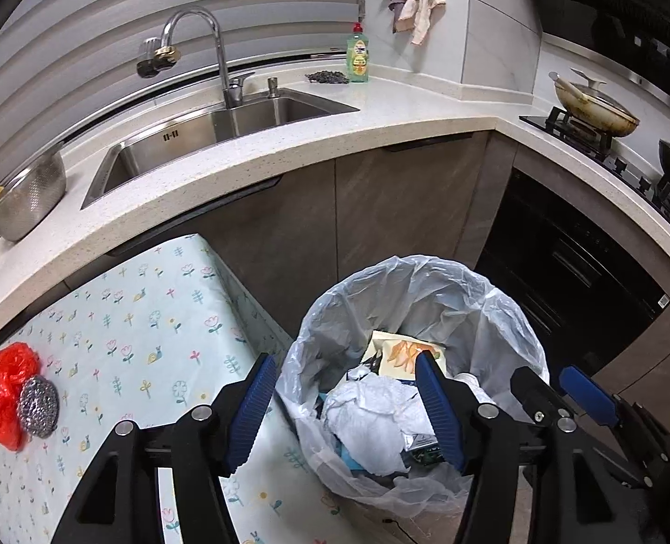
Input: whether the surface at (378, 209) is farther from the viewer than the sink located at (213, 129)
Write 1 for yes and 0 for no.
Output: 0
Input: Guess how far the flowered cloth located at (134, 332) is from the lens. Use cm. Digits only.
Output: 25.2
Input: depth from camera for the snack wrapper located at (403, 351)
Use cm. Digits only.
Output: 36.1
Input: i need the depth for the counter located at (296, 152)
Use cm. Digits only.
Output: 40.1
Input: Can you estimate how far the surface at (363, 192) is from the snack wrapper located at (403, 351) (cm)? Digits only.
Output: 32.6
